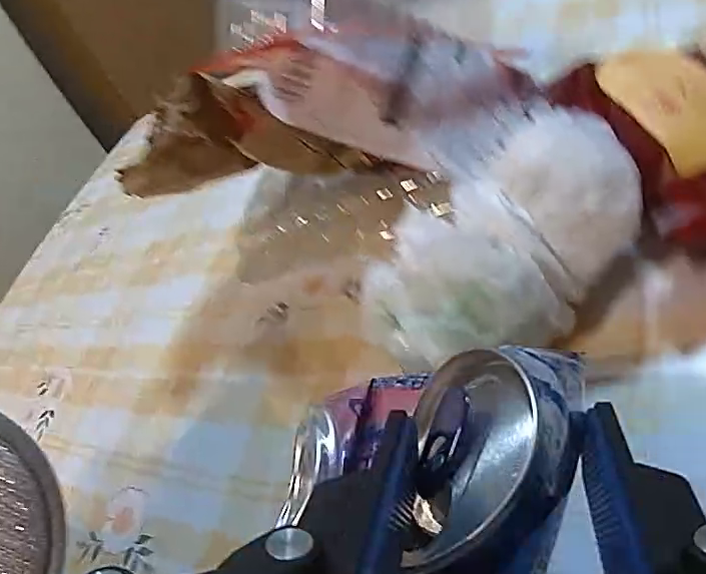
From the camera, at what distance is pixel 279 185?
0.428 m

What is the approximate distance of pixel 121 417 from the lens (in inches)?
13.82

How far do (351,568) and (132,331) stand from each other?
0.366m

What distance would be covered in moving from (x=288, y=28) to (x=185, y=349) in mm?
194

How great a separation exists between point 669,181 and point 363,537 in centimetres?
17.4

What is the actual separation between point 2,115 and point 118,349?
27.12 inches

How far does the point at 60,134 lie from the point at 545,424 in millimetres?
1035

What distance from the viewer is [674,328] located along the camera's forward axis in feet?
0.652

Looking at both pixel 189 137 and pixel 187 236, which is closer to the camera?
pixel 189 137

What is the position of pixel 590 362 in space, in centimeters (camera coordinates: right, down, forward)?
(8.5, 2.8, 21.0)

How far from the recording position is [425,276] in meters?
0.204

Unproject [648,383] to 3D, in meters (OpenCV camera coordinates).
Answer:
(0.099, 0.034, 0.191)

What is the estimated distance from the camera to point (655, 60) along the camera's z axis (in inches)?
9.04

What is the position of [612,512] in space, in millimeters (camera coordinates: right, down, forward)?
(38, 35, 83)

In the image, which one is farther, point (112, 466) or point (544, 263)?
point (112, 466)

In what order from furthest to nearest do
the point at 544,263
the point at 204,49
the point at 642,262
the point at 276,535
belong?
the point at 204,49, the point at 642,262, the point at 544,263, the point at 276,535

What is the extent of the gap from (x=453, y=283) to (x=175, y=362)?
215 millimetres

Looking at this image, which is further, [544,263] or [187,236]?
[187,236]

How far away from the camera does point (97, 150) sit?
100.3cm

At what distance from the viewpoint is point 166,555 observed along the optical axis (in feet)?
0.850

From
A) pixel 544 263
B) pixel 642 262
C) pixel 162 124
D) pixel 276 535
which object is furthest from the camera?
pixel 162 124

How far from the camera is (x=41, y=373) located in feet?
1.499

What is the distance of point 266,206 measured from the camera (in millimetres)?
418
